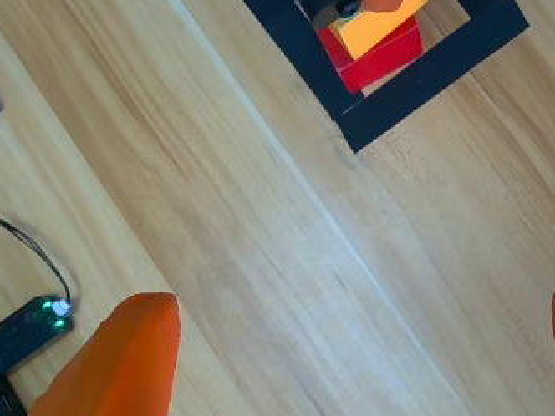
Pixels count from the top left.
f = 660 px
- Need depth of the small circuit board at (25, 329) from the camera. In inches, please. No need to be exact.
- Roughly 14 in.
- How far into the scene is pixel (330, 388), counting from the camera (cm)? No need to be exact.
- Roughly 32 cm.
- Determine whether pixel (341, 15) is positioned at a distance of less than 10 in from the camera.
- yes
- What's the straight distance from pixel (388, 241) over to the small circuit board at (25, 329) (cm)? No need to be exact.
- Best guess: 20 cm.
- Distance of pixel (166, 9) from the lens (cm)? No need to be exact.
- About 36 cm.
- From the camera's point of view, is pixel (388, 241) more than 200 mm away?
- yes
